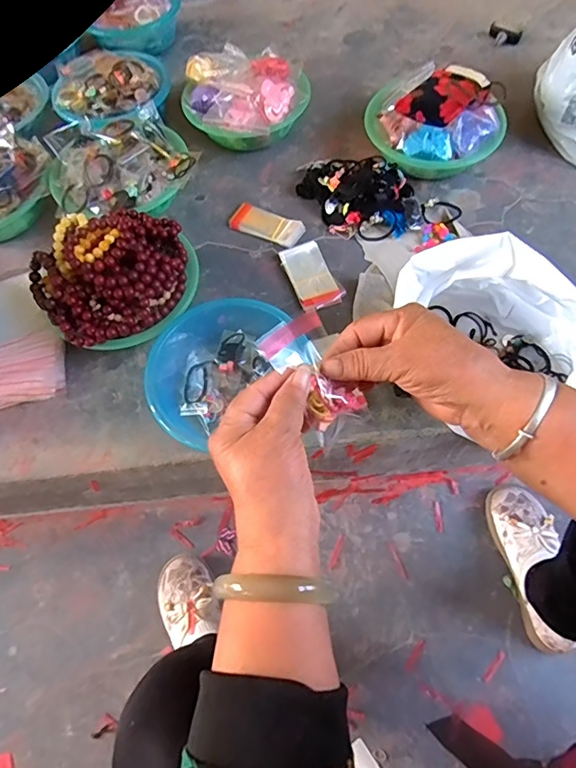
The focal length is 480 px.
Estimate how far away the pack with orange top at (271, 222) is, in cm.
84.3
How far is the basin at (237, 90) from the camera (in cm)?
92.2
